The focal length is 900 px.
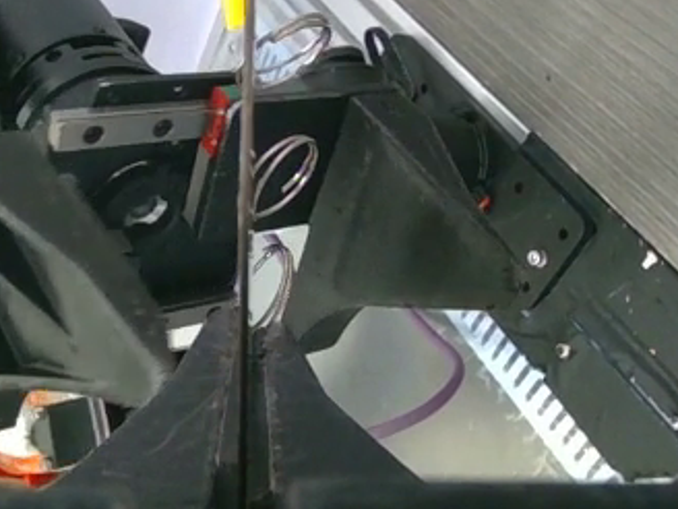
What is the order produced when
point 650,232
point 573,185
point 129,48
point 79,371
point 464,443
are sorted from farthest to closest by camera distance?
point 464,443 > point 573,185 > point 650,232 > point 129,48 > point 79,371

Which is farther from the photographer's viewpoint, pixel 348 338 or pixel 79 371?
pixel 348 338

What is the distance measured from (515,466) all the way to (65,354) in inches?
15.59

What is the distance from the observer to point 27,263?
0.195 meters

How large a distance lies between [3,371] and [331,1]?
0.497 m

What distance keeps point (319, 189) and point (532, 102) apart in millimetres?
281

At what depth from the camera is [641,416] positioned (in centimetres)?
47.0

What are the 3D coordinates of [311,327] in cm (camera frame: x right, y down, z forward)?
(-1.0, 2.4, 29.2)

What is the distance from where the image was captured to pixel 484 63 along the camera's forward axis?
546 millimetres

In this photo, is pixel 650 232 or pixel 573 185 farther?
pixel 573 185

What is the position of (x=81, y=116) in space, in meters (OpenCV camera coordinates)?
(-0.066, -0.035, 0.224)

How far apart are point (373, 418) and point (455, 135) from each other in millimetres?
221

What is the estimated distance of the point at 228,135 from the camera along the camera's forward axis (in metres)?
0.244

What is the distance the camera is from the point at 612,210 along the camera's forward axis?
1.588 ft

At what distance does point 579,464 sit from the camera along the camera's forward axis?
0.503 m

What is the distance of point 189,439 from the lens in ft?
0.297

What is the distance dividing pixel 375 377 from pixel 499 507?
60.6 centimetres

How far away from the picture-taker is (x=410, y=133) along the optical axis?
0.250m

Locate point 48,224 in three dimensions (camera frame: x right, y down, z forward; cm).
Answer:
(-6.1, -0.6, 18.3)

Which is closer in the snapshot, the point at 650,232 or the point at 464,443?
the point at 650,232

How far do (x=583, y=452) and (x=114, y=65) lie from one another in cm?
34.7

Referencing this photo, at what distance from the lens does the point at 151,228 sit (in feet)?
0.859

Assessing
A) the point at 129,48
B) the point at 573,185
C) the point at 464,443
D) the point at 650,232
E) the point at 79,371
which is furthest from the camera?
the point at 464,443
